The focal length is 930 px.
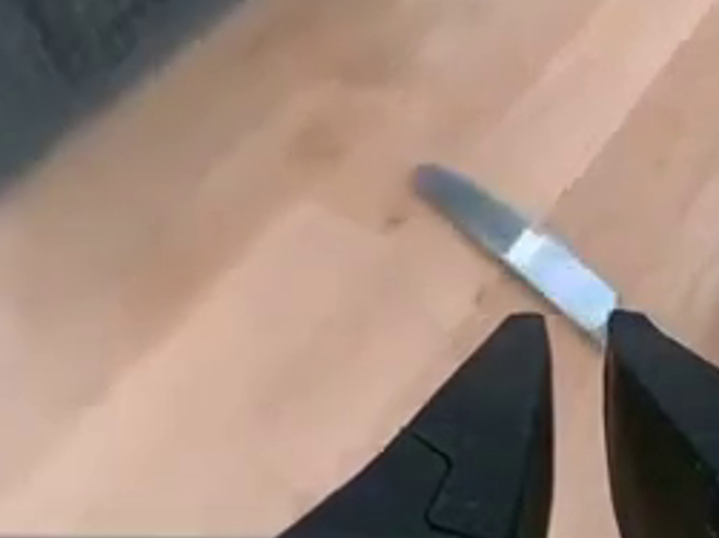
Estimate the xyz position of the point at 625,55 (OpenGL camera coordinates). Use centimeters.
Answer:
(11.9, 9.6, -39.9)

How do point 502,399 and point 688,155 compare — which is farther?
point 688,155

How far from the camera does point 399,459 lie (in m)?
0.071

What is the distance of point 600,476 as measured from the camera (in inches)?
11.35

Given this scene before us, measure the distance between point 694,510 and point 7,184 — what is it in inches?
15.91

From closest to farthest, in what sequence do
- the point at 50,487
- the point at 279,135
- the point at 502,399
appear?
the point at 502,399 → the point at 50,487 → the point at 279,135

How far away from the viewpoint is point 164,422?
13.26 inches

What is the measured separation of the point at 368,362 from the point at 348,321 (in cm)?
2.0

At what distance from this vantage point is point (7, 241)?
0.407 metres

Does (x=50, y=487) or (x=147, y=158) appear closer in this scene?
(x=50, y=487)

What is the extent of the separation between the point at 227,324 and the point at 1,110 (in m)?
0.148

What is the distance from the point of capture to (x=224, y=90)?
0.441 meters

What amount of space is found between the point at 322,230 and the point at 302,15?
143 millimetres

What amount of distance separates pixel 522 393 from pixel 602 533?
216 mm

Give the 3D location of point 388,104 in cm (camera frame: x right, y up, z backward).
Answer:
(1.4, 7.4, -41.2)

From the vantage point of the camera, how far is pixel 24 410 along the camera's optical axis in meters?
0.352

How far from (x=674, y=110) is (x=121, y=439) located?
24.9 centimetres

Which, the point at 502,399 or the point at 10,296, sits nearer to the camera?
the point at 502,399

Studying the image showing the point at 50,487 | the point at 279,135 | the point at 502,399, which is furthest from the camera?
the point at 279,135

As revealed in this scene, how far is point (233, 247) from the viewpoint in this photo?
1.246 ft

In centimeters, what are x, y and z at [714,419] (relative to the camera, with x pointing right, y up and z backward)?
(2.9, -1.2, -7.4)

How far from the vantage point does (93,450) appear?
336 millimetres

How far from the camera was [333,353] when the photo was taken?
1.111 ft
